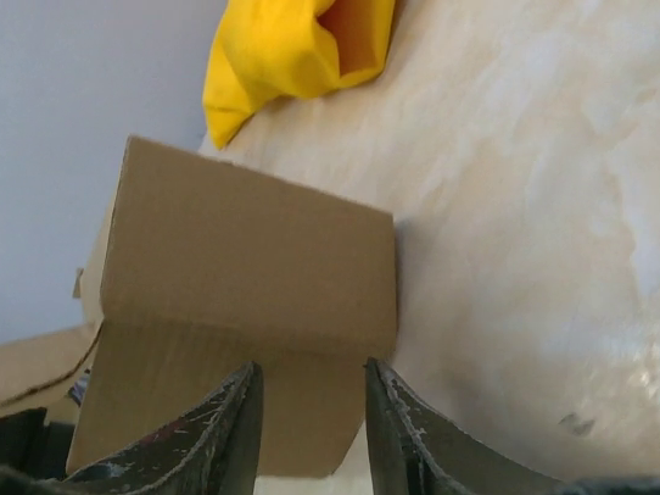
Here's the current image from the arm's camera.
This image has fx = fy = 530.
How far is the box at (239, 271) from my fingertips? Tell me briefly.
About 0.034 meters.

